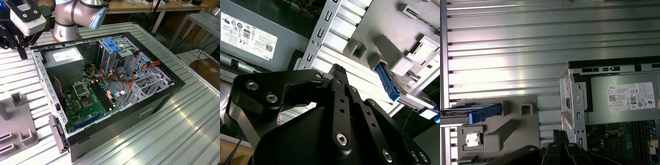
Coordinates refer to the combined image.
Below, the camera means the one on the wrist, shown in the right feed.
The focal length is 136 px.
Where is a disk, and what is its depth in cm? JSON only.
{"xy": [475, 112], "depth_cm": 22.4}
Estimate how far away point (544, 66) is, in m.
0.379
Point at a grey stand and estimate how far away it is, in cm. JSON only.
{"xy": [509, 132], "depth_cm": 30.7}
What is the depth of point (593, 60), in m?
0.211
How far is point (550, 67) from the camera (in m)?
0.380
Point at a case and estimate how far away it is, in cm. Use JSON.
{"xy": [577, 103], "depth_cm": 20.4}
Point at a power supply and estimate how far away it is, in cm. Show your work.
Position in the image: (599, 103)
Edge pixels: (620, 75), (624, 121)
Apparent size = sqrt((624 - 620)**2 + (121 - 75)**2) = 46 px
Real size ~ 7.5 cm
Distance from the camera = focal length * real size / apparent size = 136 * 7.5 / 46 = 22.2 cm
